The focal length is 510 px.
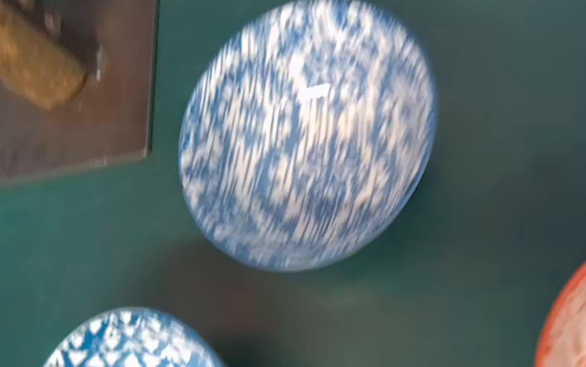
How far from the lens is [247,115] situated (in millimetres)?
280

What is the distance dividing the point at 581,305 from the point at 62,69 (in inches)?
12.59

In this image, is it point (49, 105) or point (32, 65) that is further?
point (49, 105)

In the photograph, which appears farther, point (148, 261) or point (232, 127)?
point (148, 261)

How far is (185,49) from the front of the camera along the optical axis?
1.158ft

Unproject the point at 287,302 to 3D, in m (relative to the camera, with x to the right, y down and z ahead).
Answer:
(-0.003, 0.060, 0.267)

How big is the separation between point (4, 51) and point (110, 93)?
6.6 cm

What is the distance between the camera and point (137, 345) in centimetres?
22.5

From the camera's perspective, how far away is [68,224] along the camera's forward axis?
1.094 feet

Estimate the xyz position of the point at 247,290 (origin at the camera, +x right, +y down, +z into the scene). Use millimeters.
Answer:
(-26, 56, 277)

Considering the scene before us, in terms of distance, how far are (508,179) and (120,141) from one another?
23.6cm

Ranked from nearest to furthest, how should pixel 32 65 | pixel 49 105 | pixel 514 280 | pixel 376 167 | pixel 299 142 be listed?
pixel 514 280 < pixel 376 167 < pixel 299 142 < pixel 32 65 < pixel 49 105

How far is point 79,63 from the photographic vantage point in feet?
1.147

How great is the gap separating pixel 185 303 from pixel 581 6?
9.92 inches

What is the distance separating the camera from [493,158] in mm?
261

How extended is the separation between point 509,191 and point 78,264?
255 millimetres

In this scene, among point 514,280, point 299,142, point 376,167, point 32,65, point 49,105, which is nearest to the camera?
point 514,280

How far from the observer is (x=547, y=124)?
258 millimetres

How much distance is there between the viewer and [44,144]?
0.362 metres

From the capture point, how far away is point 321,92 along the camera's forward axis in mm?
285

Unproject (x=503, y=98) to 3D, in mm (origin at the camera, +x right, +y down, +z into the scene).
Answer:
(106, -38, 271)

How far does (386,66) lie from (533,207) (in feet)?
0.306

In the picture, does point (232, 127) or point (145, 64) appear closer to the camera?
point (232, 127)
